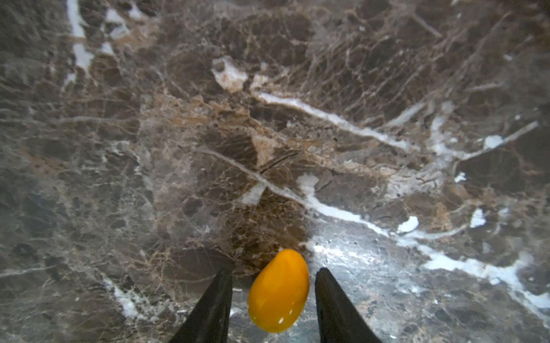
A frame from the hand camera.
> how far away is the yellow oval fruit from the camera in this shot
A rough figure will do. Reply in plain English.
The yellow oval fruit sits 9 cm from the camera.
